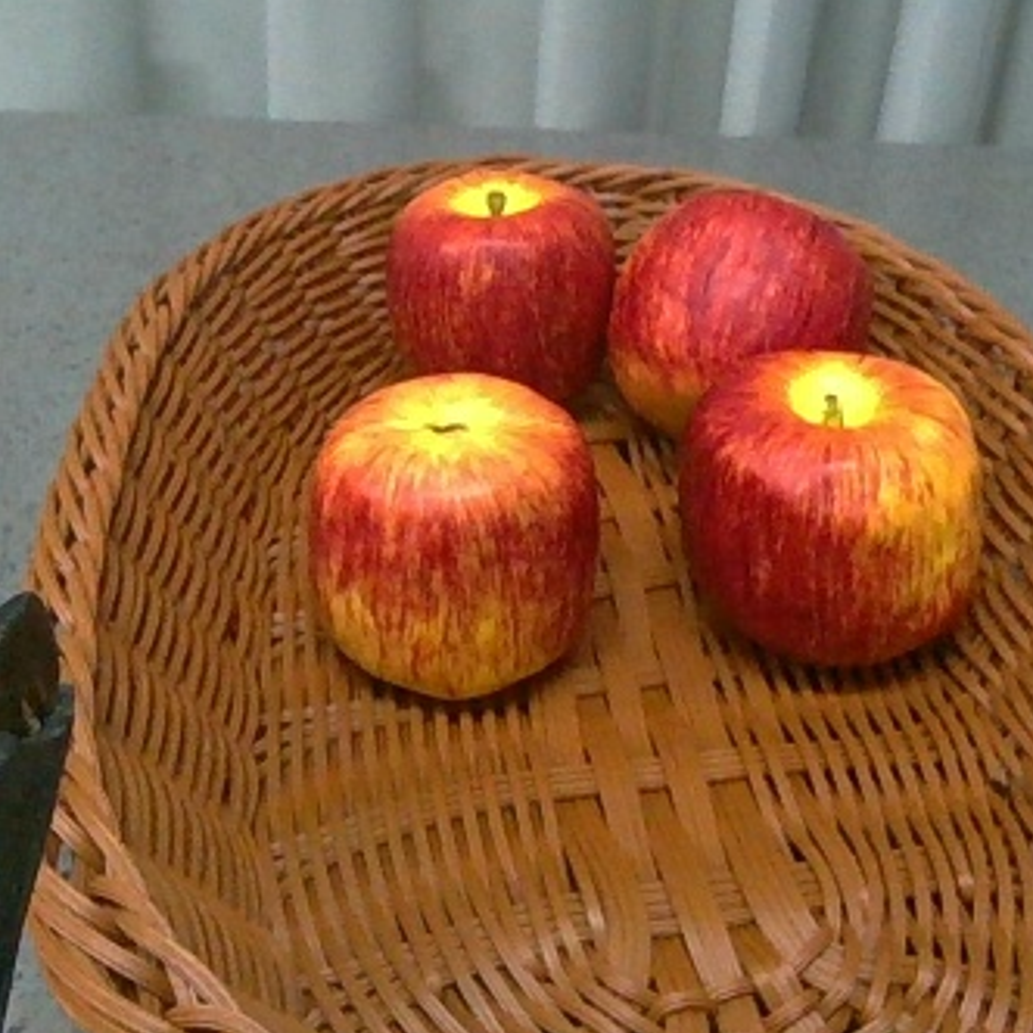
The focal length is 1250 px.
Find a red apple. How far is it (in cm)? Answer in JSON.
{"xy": [502, 256], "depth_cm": 33.8}
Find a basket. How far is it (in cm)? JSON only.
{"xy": [689, 854], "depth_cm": 24.8}
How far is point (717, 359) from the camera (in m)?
0.318
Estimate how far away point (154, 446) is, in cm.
29.4
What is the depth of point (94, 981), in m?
0.167
